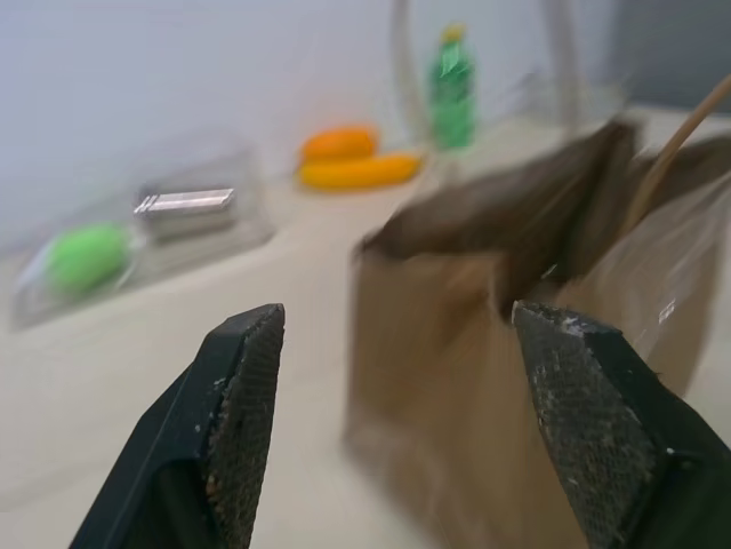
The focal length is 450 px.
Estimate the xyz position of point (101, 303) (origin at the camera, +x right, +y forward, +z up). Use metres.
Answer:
(-0.240, 0.402, -0.025)

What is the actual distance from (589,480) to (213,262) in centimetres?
42.0

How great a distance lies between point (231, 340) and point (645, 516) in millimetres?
68

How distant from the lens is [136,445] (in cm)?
6.2

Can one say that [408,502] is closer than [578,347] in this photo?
No

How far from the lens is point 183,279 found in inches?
16.66

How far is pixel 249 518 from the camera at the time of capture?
0.07 metres

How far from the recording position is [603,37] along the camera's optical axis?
0.80m

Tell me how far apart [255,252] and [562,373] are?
0.40 metres

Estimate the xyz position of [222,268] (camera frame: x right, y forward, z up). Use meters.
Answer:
(-0.140, 0.434, 0.008)

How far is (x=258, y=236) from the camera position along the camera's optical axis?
0.48 m

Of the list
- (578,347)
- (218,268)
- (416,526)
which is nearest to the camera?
(578,347)

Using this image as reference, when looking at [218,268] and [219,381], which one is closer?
[219,381]

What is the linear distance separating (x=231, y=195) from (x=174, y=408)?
1.484ft

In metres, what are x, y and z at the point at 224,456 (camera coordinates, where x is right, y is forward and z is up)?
(-0.020, 0.064, -0.026)

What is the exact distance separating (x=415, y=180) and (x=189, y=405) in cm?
54.5

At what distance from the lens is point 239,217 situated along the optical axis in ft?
1.73

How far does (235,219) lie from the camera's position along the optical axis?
1.655ft

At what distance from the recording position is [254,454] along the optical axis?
0.08 metres

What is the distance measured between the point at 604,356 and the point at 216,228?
47.4cm

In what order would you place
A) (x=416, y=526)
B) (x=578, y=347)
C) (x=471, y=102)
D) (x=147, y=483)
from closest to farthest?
(x=147, y=483)
(x=578, y=347)
(x=416, y=526)
(x=471, y=102)

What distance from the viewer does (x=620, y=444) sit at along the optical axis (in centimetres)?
6.5
